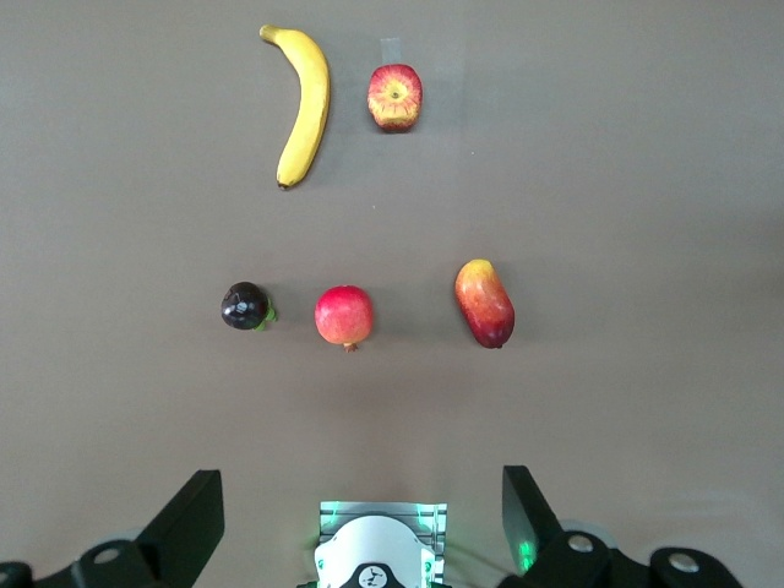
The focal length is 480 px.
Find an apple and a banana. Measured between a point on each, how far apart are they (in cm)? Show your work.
Apple: at (396, 85), depth ≈ 54.8 cm
Banana: at (300, 49), depth ≈ 55.6 cm
Gap across the image ≈ 12.2 cm
Depth gap = 55.6 - 54.8 = 0.8 cm
Total distance = sqrt(gap across the image^2 + depth gap^2) = sqrt(12.2^2 + 0.8^2) = 12.2 cm
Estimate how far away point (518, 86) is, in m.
0.595
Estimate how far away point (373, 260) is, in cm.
64.9
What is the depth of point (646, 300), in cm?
66.6
